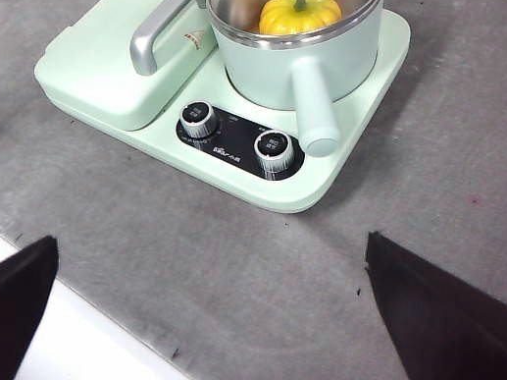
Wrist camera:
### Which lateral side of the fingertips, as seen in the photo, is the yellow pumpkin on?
right

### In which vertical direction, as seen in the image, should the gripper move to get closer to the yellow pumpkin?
up

